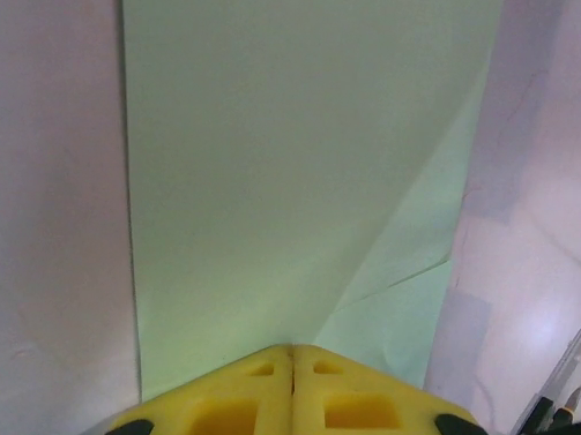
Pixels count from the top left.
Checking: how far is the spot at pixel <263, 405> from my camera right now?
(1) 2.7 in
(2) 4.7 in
1

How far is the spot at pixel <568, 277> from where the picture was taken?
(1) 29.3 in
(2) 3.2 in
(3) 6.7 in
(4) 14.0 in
4

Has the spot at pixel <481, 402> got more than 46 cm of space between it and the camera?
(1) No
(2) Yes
1

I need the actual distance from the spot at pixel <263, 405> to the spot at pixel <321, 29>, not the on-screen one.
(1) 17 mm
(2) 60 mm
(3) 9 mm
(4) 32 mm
2

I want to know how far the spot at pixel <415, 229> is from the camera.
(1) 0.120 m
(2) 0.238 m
1

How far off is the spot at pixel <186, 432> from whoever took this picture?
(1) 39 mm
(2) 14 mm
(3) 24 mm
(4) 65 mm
4

